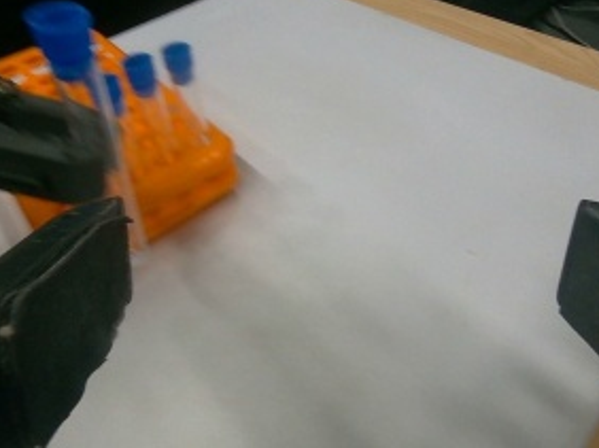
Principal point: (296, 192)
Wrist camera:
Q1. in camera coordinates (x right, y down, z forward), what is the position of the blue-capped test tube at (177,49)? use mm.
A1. (-64, -77, 248)

